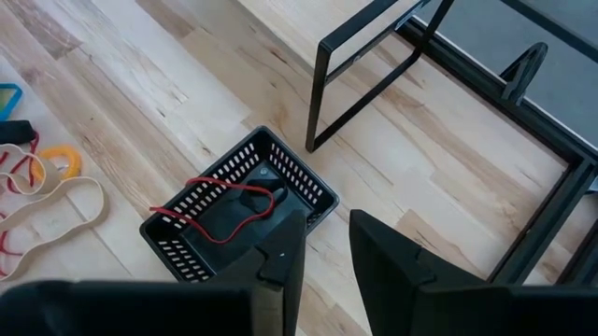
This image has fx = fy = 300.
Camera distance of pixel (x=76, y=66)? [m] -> 0.39 m
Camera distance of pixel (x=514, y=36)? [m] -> 1.53 m
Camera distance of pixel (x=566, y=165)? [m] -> 0.37 m
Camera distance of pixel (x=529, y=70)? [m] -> 0.36 m
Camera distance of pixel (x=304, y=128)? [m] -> 0.37 m
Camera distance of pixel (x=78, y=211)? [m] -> 0.33 m
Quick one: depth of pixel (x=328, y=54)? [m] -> 0.19 m
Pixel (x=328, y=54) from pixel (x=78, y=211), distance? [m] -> 0.32 m
